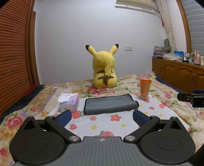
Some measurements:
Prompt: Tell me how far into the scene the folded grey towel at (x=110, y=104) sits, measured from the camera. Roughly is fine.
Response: 56 centimeters.

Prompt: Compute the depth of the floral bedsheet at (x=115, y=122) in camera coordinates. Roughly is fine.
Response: 41 centimeters.

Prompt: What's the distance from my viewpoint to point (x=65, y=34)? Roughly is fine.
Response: 156 centimeters.

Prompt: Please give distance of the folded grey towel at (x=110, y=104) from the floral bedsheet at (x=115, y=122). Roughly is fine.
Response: 16 centimeters.

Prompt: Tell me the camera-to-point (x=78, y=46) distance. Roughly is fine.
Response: 168 centimeters.

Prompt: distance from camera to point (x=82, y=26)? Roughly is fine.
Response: 155 centimeters.

